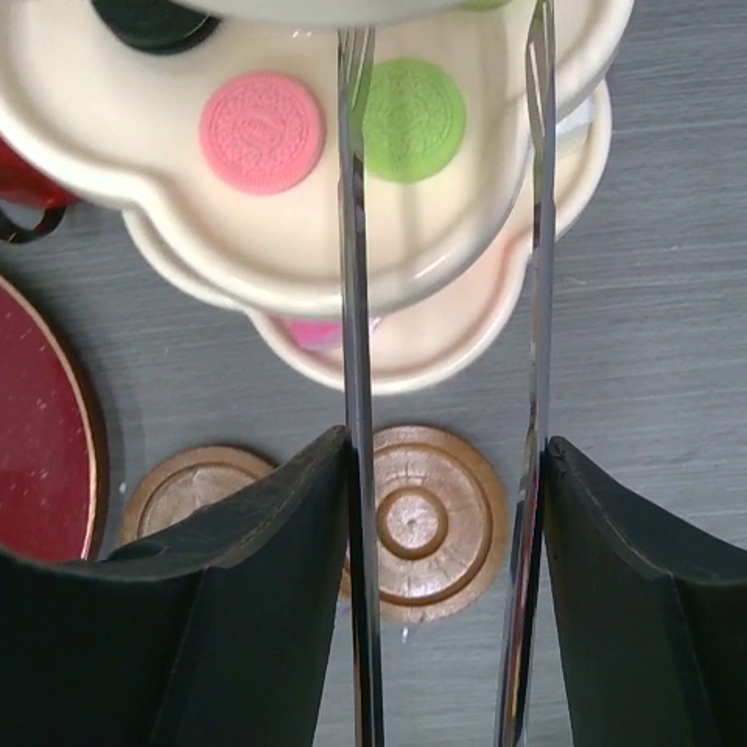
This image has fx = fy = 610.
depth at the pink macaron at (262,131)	21.8 cm
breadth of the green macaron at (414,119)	3.6 cm
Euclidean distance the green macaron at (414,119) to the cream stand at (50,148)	12.8 cm
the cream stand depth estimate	21.1 cm
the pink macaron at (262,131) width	4.6 cm
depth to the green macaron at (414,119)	21.6 cm
